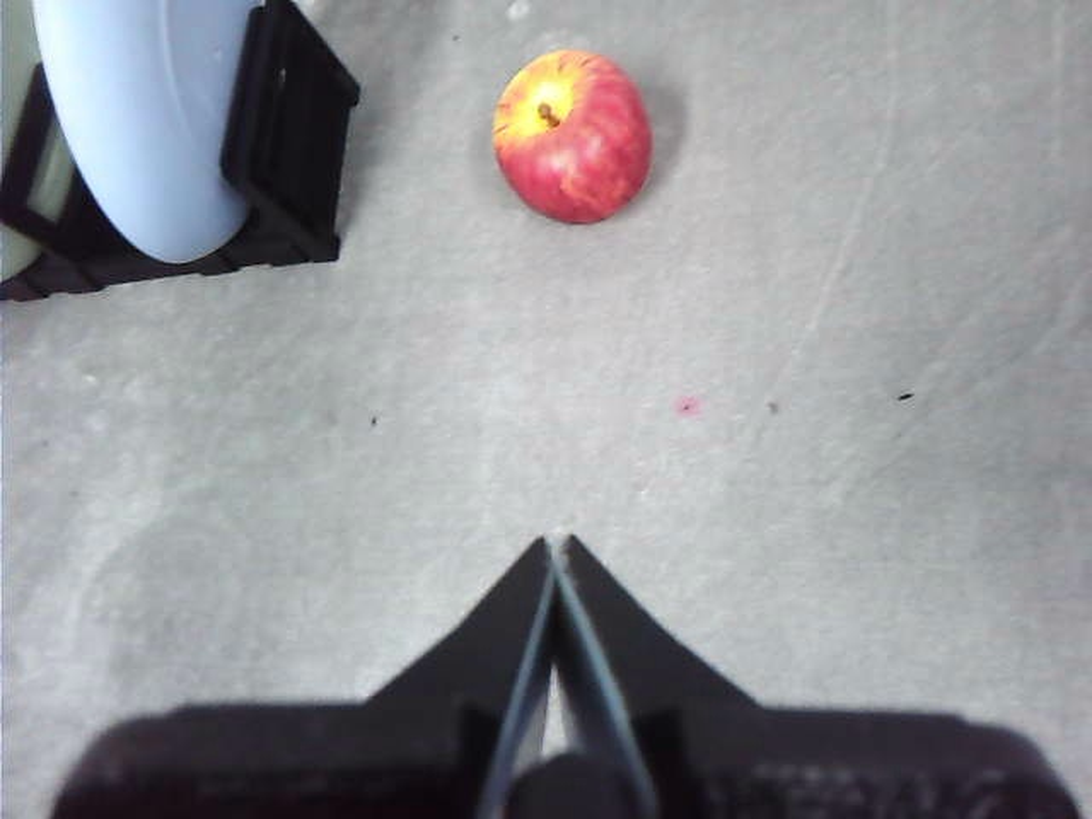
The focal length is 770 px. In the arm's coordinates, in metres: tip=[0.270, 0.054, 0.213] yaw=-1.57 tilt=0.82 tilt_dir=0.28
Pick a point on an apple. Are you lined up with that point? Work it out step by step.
Apple: at (570, 120)
Going straight down, the gripper lands at: (694, 662)
Error right in the picture ≈ -0.034 m
Error up in the picture ≈ 0.222 m
Picture right, in the arm's axes = (cos(yaw), sin(yaw)) = (cos(-1.57), sin(-1.57)) = (0.001, -1.000)
Picture up, in the arm's axes = (-sin(yaw), cos(yaw)) = (1.000, 0.001)
Move = error right × picture right + error up × picture up = -0.034 × (0.001, -1.000) + 0.222 × (1.000, 0.001) = (0.222, 0.034) m
Goal = tip + move = (0.270, 0.054) + (0.222, 0.034) = (0.492, 0.088) m
Distance to move = √(0.222² + 0.034²) = 0.225 m
Lined up (within 0.02 m)? 0.225 ≥ 0.02, so no
